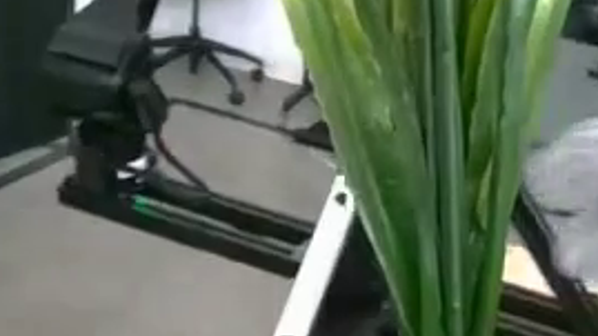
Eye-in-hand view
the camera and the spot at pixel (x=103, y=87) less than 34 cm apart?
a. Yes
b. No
b
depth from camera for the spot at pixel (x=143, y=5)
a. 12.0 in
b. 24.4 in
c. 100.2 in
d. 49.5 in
b
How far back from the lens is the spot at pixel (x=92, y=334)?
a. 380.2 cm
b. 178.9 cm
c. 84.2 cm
b
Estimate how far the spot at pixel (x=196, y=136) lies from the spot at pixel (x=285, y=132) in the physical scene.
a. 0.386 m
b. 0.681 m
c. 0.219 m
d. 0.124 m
a
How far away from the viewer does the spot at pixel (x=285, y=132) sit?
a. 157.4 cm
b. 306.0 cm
b
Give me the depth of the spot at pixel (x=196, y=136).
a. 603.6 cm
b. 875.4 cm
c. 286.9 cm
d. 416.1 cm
c
